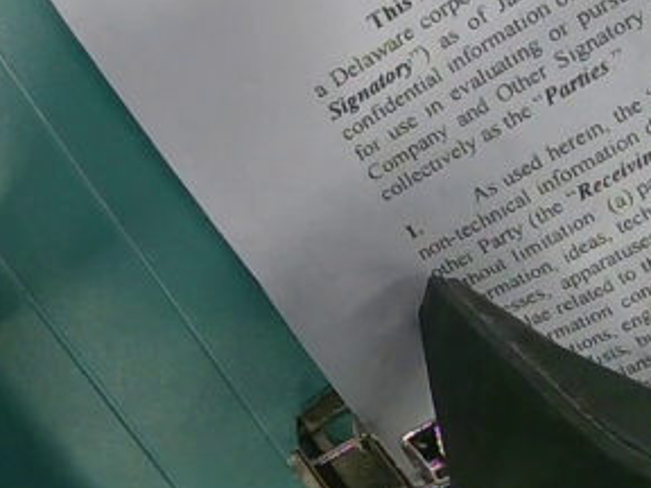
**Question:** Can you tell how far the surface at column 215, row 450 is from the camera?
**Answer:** 16.4 centimetres

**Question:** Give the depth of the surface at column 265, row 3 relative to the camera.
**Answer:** 13.3 centimetres

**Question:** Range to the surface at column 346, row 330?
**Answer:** 15.7 centimetres

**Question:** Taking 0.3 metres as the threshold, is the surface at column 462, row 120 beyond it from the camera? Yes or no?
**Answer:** no

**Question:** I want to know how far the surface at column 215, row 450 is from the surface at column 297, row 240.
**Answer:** 4.4 centimetres

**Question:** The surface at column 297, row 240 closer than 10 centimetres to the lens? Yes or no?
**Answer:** no

